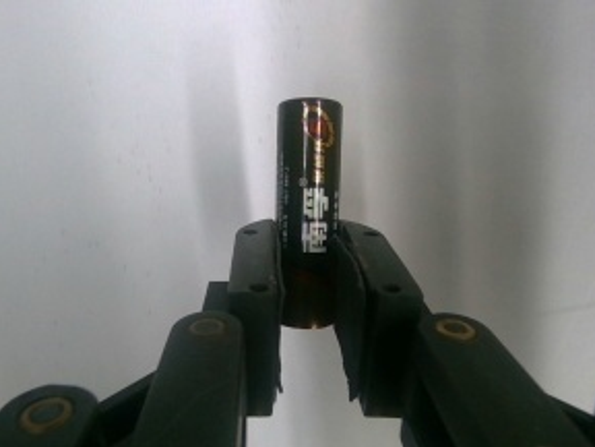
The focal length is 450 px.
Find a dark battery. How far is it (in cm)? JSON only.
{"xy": [308, 116], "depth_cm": 8.4}
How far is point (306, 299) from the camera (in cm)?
9.3
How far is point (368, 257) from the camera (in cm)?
8.7
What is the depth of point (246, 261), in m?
0.086
